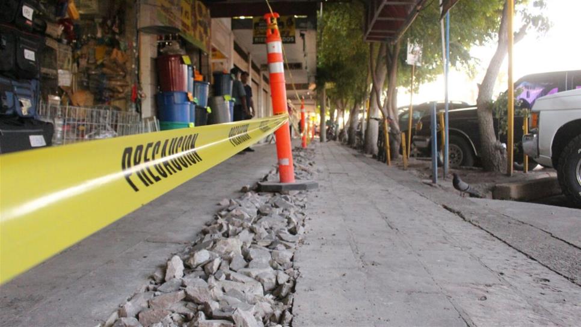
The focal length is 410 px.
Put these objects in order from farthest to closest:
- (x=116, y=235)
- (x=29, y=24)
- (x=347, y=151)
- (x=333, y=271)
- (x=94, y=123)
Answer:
(x=347, y=151) → (x=94, y=123) → (x=29, y=24) → (x=116, y=235) → (x=333, y=271)

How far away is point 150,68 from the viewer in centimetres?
801

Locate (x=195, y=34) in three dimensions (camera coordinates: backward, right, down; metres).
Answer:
(-9.95, -2.30, -3.11)

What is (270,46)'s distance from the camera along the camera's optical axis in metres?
4.84

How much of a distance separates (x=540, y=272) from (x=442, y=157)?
242 inches

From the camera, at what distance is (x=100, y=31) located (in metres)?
7.79

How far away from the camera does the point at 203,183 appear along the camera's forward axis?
18.2 feet

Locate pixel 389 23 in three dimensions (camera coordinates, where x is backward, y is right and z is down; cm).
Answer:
(-885, 212, -301)

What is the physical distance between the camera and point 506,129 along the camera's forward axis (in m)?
8.17

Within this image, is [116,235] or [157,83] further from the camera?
[157,83]

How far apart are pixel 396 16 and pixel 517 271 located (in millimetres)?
6891

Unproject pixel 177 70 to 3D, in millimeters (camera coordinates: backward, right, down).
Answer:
(-7871, -2152, -1773)

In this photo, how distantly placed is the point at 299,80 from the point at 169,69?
25040 millimetres

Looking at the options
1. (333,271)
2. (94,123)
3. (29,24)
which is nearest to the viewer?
(333,271)

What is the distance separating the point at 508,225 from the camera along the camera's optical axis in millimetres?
3637

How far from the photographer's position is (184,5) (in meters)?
9.24

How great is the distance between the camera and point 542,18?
802 centimetres

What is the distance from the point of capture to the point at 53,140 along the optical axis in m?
5.21

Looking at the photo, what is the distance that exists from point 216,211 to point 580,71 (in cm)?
841

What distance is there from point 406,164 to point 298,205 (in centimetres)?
575

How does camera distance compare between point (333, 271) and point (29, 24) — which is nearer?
point (333, 271)

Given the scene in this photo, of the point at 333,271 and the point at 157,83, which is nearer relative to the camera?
the point at 333,271

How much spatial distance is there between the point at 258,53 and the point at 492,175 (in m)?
14.7
